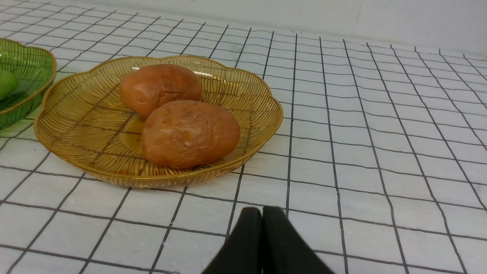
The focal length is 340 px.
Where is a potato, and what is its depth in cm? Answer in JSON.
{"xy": [191, 128], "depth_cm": 31.6}
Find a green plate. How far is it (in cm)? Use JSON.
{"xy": [29, 61], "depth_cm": 47.0}
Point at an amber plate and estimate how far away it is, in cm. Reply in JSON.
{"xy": [86, 126], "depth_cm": 39.2}
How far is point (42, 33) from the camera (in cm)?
62.0
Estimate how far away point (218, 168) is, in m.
0.310
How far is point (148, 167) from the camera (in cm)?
34.8
